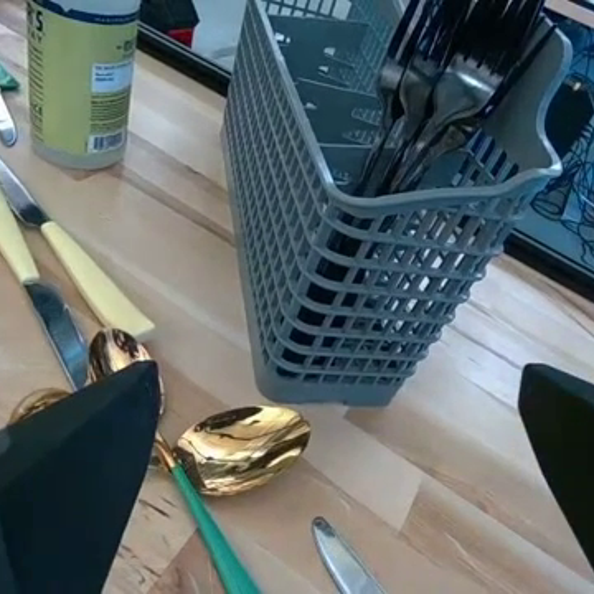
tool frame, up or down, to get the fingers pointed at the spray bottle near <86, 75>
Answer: Up
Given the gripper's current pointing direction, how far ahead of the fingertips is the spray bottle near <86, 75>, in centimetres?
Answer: 27.8 centimetres
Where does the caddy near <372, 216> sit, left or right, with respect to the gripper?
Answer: Right
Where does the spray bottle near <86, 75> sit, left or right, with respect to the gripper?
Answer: Left
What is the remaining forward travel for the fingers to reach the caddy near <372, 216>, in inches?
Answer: 4.5 inches
